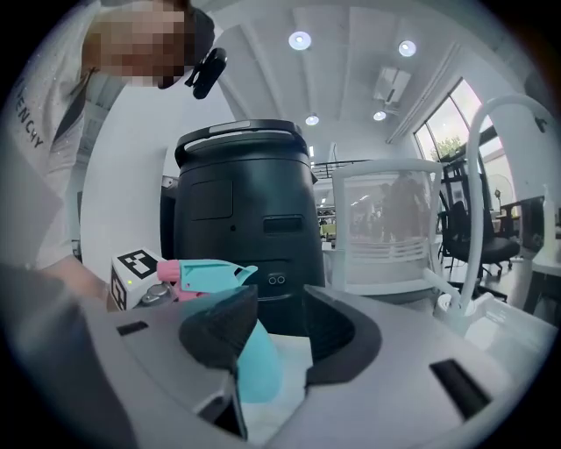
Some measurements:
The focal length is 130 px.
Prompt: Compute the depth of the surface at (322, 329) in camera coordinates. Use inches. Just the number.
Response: 2.8

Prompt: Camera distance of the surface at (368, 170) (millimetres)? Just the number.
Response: 373

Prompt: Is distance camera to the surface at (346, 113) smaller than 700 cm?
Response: Yes

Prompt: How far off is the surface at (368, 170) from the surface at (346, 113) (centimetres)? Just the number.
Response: 609.0

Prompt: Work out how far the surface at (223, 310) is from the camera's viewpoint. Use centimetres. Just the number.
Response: 6.2

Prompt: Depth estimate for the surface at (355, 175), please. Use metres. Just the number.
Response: 0.399

